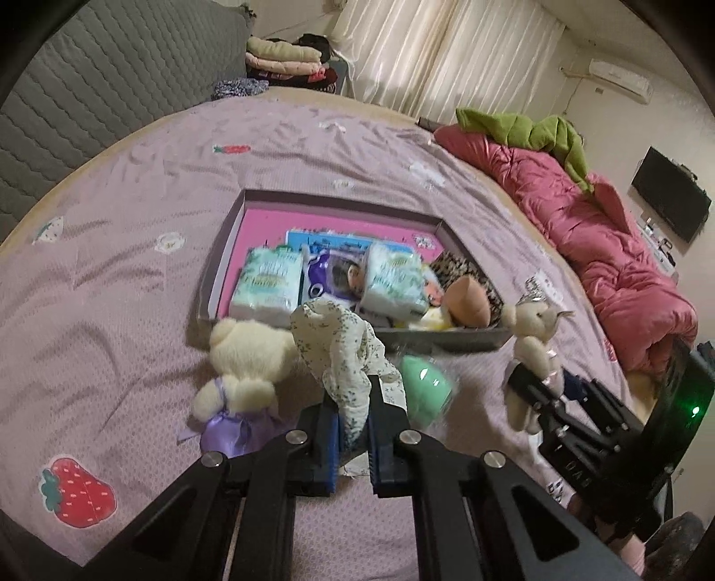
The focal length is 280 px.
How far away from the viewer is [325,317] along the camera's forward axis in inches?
4.47

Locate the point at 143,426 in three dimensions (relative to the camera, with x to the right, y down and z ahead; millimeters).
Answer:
(-146, 79, 135)

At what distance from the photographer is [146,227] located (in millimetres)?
248

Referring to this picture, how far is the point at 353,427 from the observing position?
0.091 m

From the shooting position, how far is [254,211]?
32.8 centimetres

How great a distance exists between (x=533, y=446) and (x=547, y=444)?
0.136 metres

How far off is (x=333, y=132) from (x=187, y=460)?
28.97 inches

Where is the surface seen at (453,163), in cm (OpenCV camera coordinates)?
(28.5, -42.8, 66.9)

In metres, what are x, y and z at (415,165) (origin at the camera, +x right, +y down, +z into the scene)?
(0.147, -0.354, 0.585)

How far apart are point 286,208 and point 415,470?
0.350m

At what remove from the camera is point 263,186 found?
0.374m

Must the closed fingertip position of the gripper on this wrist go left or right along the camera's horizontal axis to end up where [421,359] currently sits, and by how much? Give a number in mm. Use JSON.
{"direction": "right", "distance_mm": 53}

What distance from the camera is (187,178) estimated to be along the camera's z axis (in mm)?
332

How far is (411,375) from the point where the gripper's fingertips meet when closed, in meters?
0.083

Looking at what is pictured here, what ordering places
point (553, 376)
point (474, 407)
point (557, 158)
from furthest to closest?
point (557, 158)
point (474, 407)
point (553, 376)

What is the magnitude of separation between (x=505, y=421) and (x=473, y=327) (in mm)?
102

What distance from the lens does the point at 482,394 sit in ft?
0.780

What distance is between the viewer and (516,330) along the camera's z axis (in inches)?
7.15

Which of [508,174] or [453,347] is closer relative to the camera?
[453,347]

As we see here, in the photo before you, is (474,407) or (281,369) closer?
(281,369)

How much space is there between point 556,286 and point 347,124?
0.731 metres

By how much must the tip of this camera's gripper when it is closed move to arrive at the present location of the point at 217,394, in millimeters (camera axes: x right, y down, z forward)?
(-82, 15, 15)

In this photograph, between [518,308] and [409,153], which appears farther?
[409,153]

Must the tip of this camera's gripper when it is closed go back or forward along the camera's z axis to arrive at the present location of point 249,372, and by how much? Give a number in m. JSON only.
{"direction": "forward", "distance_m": 0.026}

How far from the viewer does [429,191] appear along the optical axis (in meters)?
0.505

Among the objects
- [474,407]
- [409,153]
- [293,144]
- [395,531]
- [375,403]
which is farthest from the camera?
[409,153]

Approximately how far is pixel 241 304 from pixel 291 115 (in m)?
0.724
